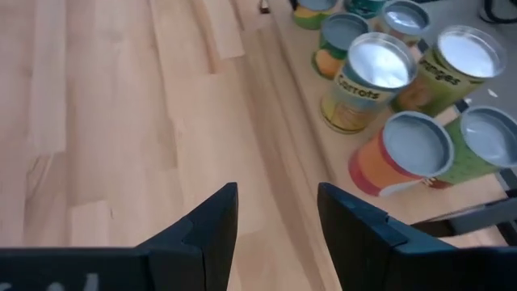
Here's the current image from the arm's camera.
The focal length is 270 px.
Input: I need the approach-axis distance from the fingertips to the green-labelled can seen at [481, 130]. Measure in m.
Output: 0.15
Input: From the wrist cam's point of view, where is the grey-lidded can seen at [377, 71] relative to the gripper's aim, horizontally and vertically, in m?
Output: 0.11 right; 0.03 up
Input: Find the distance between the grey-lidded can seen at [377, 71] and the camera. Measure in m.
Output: 0.26
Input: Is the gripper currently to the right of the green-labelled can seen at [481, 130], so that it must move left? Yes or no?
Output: no
